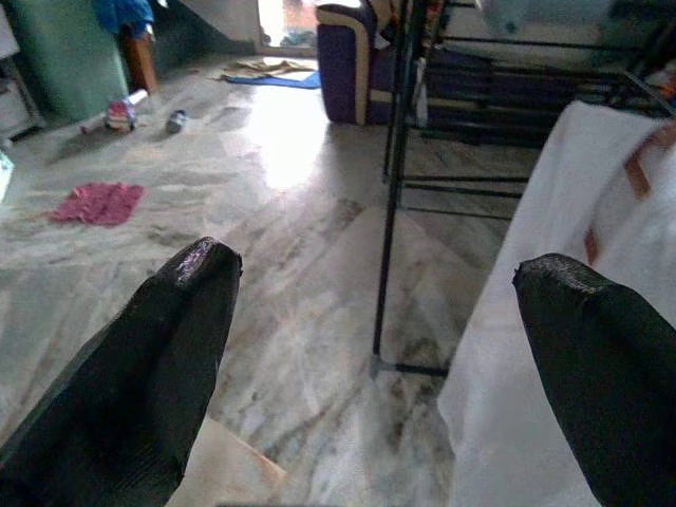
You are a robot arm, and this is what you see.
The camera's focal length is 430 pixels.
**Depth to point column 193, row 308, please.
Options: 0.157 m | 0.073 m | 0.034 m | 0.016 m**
0.073 m

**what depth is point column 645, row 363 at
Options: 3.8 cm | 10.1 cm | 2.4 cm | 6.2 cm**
6.2 cm

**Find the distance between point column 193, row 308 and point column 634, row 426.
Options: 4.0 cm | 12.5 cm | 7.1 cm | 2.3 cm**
7.1 cm

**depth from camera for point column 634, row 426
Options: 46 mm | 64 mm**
64 mm

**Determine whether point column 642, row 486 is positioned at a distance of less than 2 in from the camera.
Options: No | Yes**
No

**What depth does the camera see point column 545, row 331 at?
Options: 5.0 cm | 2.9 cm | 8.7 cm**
8.7 cm

